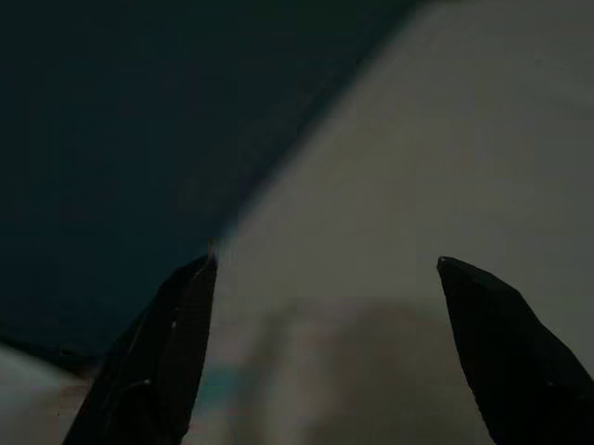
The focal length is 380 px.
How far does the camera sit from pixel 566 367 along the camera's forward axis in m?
0.067

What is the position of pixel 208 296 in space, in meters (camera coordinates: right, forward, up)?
(-0.023, 0.097, -0.021)

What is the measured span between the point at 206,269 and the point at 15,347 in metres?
0.370

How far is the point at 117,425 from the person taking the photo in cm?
6.0

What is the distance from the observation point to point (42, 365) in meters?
0.363

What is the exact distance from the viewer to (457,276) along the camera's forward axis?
99 millimetres

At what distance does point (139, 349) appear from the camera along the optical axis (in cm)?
7.0

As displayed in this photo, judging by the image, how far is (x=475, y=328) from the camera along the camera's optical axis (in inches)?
3.48

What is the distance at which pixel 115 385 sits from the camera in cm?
6.4

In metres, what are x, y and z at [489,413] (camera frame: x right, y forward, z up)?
(0.042, 0.083, -0.044)

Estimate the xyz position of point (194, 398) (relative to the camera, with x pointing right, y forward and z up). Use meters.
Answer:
(-0.023, 0.083, -0.040)

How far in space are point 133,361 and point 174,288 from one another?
0.020 metres

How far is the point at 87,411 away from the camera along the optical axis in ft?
0.202

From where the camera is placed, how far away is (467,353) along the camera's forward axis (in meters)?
0.091
